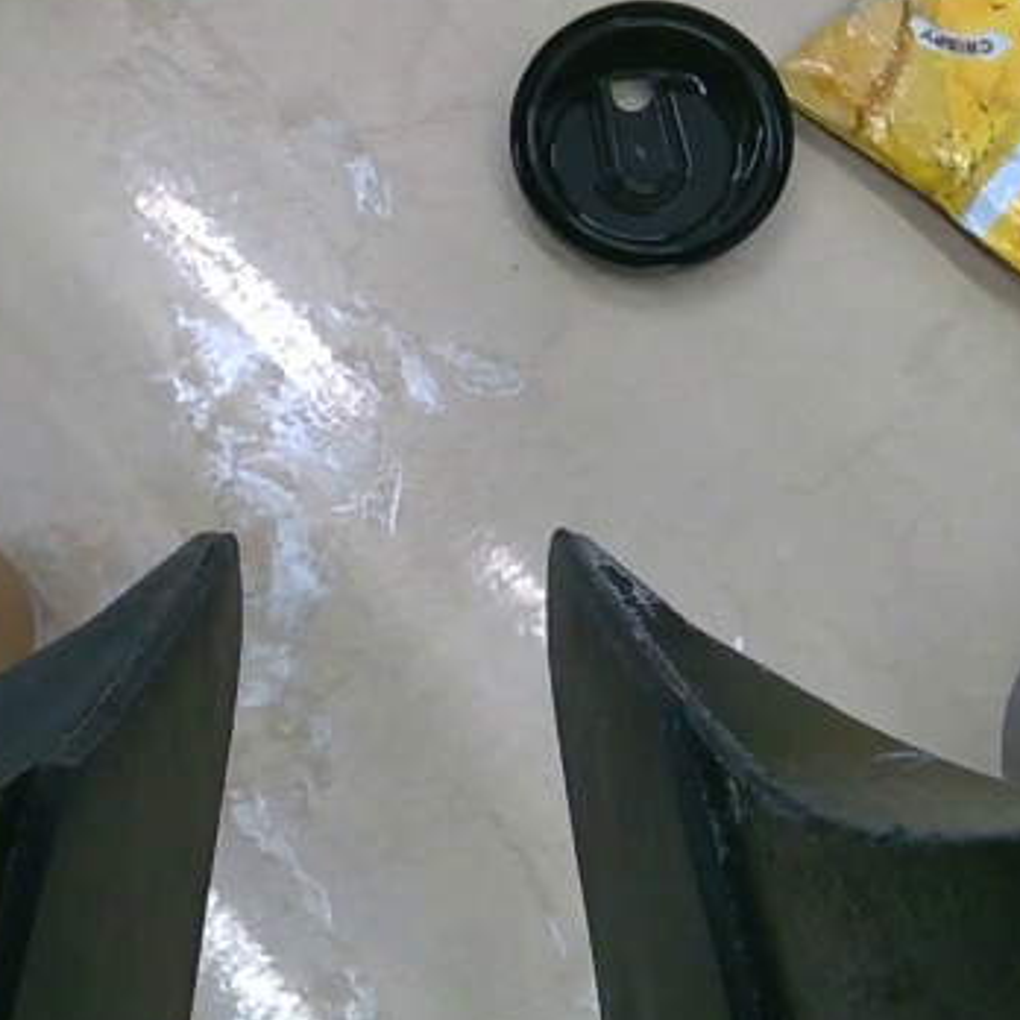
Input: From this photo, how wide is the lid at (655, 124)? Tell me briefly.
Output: Something like 8.8 cm.
